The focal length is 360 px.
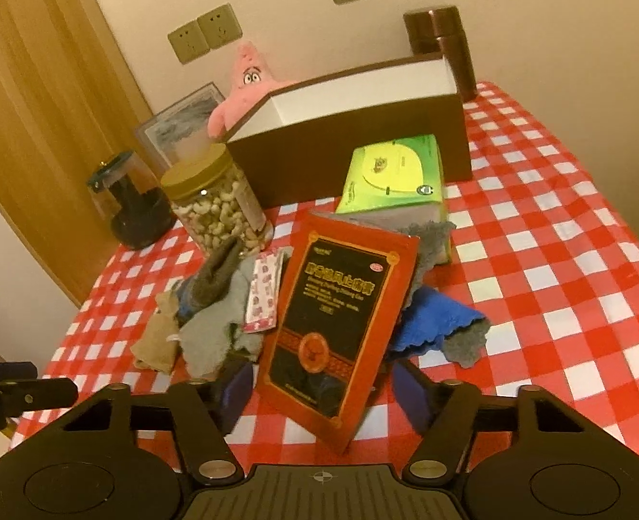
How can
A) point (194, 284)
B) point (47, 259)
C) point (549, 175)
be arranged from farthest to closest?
1. point (47, 259)
2. point (549, 175)
3. point (194, 284)

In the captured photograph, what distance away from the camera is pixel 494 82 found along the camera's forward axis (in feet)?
2.24

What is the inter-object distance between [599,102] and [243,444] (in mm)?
1024

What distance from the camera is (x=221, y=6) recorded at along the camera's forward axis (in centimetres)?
63.3

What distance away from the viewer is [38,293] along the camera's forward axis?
0.54 meters

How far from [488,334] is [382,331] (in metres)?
0.10

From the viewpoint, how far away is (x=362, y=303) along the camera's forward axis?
246 mm

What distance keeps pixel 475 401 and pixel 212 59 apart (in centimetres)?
86.4

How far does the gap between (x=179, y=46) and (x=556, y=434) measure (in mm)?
922

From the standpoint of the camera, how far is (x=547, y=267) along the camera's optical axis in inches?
11.30

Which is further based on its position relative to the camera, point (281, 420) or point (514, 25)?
point (514, 25)

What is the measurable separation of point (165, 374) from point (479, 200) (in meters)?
0.41

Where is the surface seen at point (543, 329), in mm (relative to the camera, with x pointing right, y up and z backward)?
(180, -53, -245)

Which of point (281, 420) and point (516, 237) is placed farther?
point (516, 237)

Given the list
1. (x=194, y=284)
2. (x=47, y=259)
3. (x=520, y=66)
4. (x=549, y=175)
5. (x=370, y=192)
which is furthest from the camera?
(x=520, y=66)

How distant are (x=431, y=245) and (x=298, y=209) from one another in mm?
283

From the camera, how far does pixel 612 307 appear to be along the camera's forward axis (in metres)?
0.23

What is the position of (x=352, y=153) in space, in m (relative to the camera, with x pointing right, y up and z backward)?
(0.041, 0.134, -0.439)

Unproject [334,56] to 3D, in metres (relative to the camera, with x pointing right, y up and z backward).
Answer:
(0.032, 0.449, -0.702)

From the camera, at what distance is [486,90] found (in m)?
0.63

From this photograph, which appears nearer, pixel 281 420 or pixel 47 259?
pixel 281 420

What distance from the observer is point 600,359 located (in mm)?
203

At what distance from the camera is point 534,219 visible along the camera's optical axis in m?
0.34
